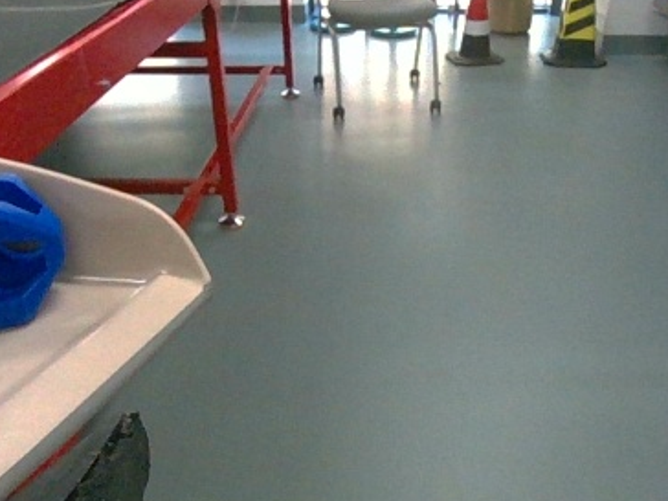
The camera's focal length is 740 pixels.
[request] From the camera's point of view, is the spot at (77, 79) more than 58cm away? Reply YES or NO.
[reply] YES.
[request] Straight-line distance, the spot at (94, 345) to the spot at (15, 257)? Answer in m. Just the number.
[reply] 0.05
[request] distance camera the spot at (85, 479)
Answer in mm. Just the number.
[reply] 84
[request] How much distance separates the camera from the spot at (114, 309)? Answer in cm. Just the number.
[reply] 28
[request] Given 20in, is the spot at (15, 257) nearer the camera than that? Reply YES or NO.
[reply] YES.
